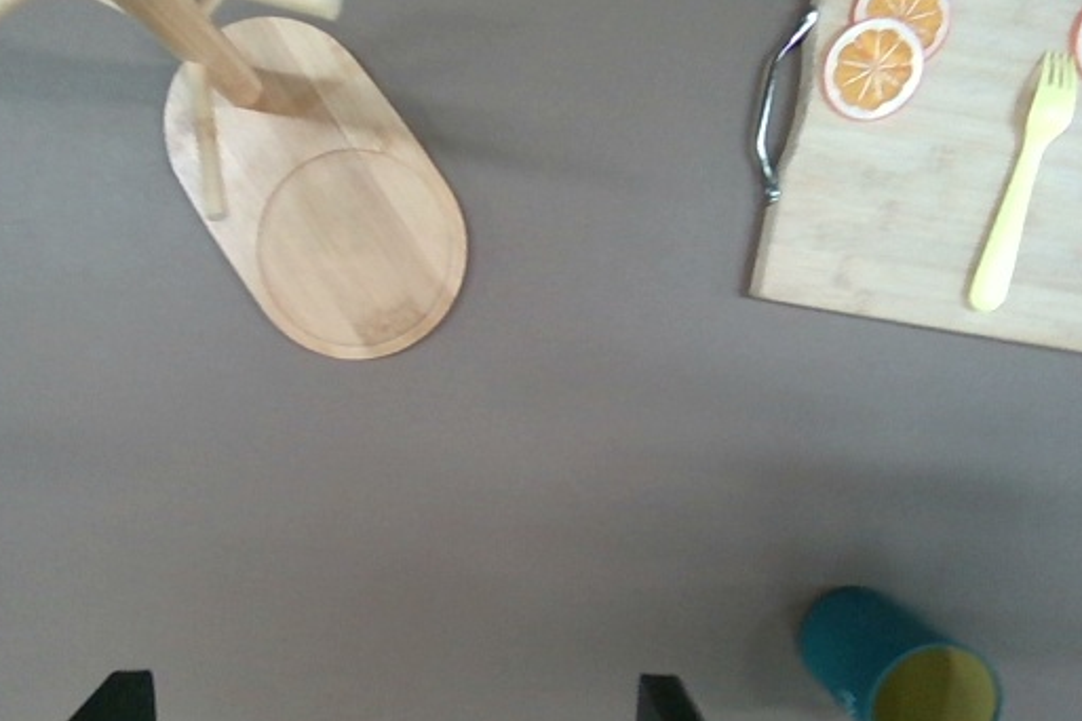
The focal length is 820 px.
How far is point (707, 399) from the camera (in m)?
0.54
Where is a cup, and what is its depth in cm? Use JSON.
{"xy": [912, 686], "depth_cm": 51.0}
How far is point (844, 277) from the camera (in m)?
0.51
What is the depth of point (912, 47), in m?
0.48
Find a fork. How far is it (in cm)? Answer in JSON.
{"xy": [1057, 87], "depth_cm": 49.1}
